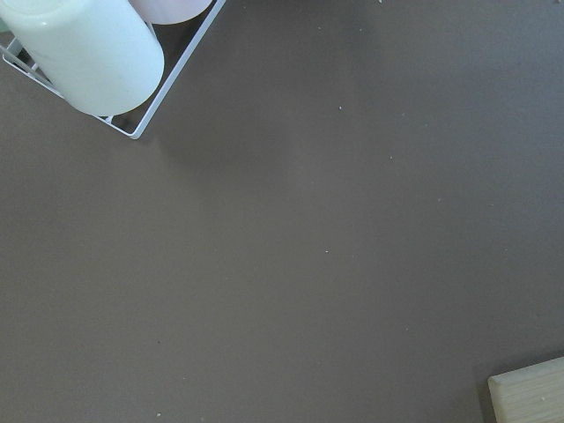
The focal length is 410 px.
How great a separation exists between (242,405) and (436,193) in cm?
25.9

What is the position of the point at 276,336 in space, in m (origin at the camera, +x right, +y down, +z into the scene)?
(-0.005, 0.108, 0.363)

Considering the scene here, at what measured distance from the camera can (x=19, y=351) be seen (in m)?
0.346

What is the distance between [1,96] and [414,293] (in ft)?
1.330

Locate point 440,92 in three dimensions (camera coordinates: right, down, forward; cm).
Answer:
(14.8, -11.4, 38.5)

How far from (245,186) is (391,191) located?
134 mm

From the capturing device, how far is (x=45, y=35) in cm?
20.8

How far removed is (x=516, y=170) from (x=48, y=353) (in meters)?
0.452

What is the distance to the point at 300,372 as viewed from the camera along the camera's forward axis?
0.363 meters

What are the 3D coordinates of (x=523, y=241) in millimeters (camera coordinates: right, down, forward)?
(227, 26, 385)

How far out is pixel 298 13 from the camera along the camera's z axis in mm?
378

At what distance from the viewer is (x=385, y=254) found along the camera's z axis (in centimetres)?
37.4

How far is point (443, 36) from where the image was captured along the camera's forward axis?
388 mm

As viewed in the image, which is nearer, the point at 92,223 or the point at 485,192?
the point at 92,223

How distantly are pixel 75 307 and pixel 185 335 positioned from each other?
9.7 centimetres

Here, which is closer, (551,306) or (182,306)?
(182,306)

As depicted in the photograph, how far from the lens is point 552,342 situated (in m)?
0.383

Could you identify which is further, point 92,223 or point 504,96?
point 504,96

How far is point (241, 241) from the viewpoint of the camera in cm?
36.5

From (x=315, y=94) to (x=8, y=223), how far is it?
0.956 feet

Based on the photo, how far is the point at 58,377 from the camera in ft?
1.139
